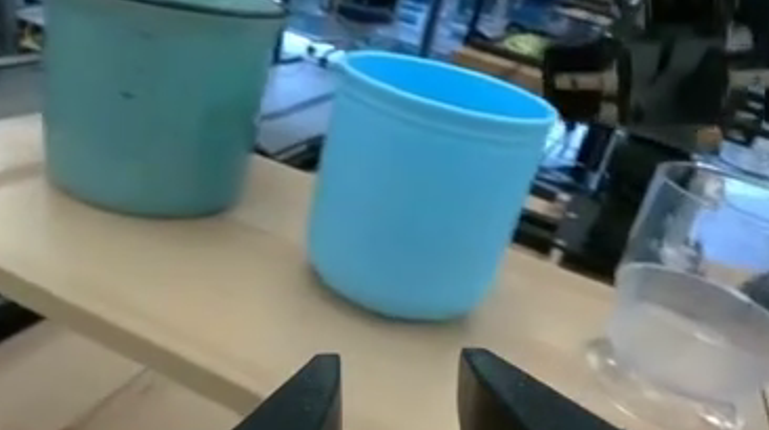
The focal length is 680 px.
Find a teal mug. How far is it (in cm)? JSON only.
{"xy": [162, 34], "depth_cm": 27.0}
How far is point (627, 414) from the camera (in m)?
0.256
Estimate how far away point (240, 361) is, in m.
0.234
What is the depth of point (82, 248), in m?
0.278
